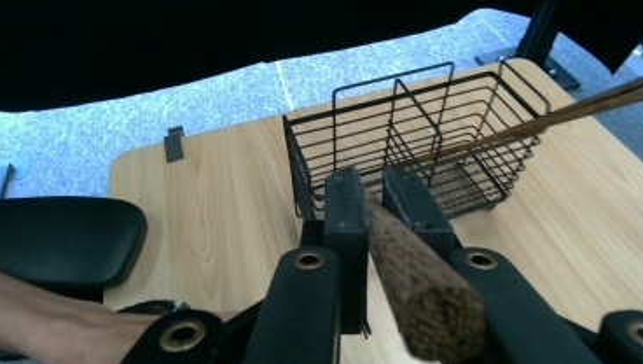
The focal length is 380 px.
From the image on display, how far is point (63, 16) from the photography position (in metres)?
1.002

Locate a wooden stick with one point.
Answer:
(409, 272)

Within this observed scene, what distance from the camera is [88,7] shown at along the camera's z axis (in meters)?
1.000

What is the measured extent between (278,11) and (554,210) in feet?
3.375

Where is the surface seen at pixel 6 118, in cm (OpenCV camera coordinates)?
(-119.8, -24.3, 148.3)

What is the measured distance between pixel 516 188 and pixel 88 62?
3.955 ft

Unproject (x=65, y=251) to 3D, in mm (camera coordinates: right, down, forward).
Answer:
(-240, 65, 365)

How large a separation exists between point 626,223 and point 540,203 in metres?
0.085

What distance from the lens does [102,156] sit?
1337 mm

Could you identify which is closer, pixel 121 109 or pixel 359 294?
pixel 359 294

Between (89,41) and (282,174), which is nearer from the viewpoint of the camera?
(282,174)

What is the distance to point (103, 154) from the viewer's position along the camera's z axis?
52.79 inches

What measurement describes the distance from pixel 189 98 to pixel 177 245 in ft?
4.010

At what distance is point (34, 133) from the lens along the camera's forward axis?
1422 mm

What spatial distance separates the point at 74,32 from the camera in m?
1.044

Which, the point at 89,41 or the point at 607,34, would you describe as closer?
the point at 89,41

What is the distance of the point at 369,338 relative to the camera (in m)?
0.328

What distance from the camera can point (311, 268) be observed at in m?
0.071
